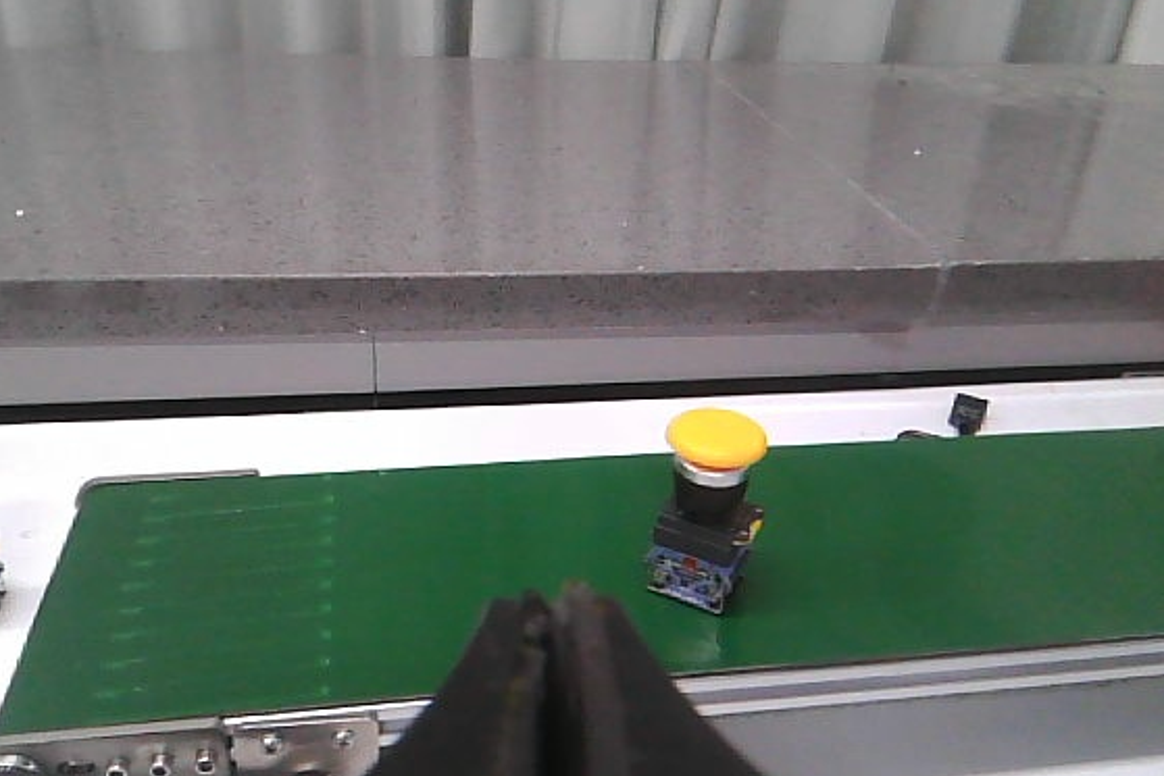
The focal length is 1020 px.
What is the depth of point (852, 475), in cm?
49.5
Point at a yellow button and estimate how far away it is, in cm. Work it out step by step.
Position in the image: (717, 440)
Edges: (667, 438), (767, 438)
Span in the image = 767 - 667 = 100 px
True span: about 3.8 cm
Depth = focal length * true span / span in the image = 1020 * 3.8 / 100 = 38.8 cm
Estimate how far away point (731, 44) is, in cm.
124.7
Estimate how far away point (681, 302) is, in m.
0.659
